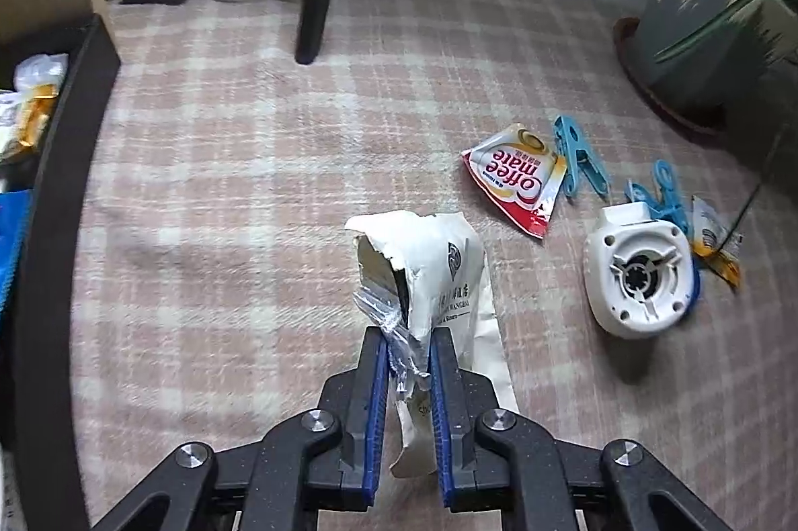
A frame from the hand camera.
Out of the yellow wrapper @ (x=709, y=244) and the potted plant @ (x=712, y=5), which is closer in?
the potted plant

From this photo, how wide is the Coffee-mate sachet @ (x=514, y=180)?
5.5 cm

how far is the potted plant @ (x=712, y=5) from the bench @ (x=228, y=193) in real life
32.4 cm

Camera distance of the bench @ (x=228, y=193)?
20.4 cm

